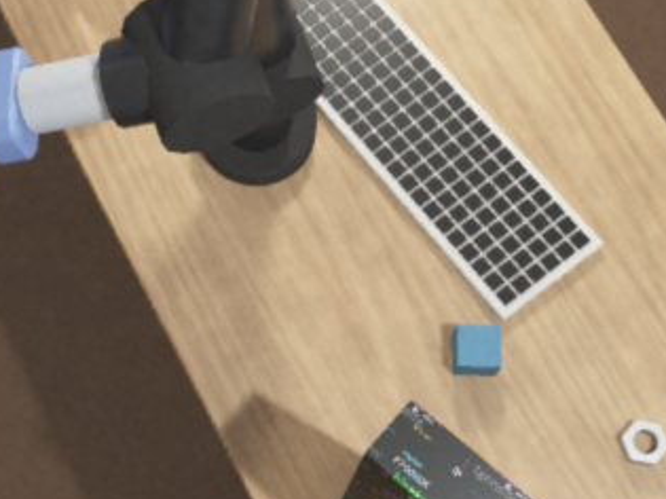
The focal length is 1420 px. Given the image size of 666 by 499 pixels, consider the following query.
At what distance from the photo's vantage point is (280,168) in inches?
57.75

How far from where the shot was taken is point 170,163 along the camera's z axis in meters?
1.50

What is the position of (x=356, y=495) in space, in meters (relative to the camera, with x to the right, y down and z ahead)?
(0.020, 0.220, 1.277)

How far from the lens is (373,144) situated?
1.50m

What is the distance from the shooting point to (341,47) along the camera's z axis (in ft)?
5.03

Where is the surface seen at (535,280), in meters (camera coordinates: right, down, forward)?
(0.200, 0.031, 1.465)

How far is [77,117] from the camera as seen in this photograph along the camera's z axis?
3.710 feet

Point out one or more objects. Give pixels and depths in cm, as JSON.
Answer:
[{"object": "nut", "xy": [633, 451], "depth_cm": 141.6}]

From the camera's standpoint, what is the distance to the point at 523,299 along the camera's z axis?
1.46 meters

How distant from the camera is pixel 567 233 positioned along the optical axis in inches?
58.32

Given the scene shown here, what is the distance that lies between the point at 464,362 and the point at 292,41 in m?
0.36

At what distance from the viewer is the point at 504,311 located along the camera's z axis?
1.46m
